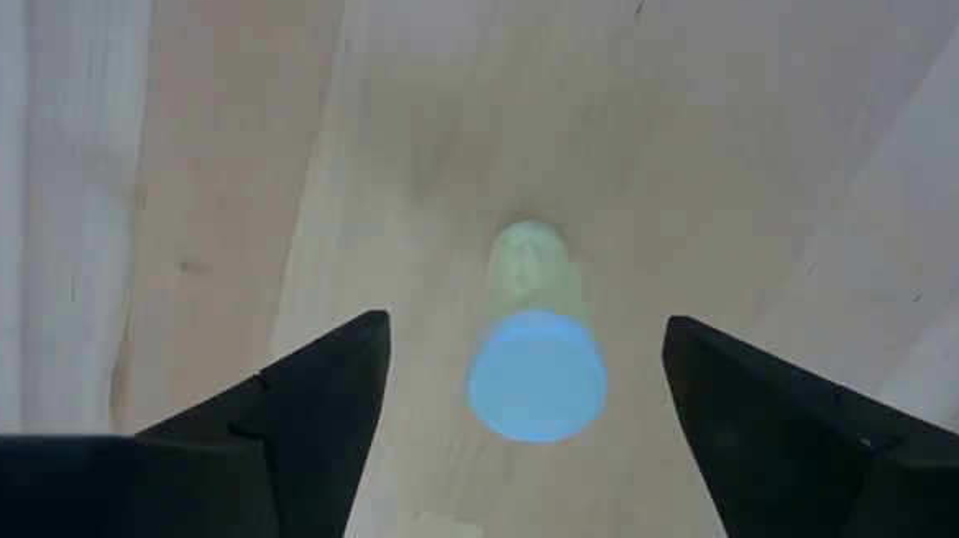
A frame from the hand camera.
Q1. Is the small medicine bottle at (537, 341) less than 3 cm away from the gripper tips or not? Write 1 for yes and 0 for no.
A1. 1

